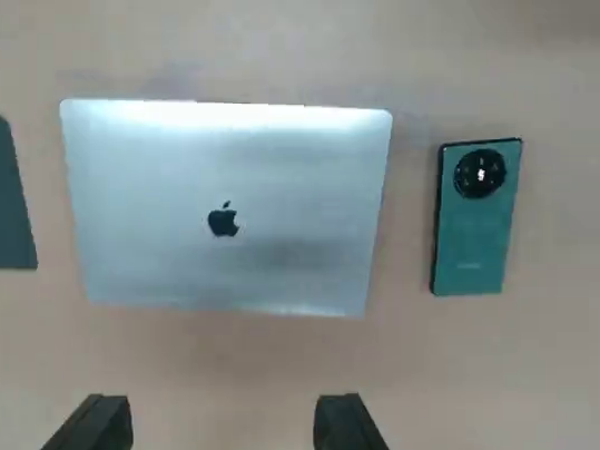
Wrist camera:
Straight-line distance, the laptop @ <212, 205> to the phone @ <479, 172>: 25 cm.
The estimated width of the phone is 7 cm.
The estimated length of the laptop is 31 cm.
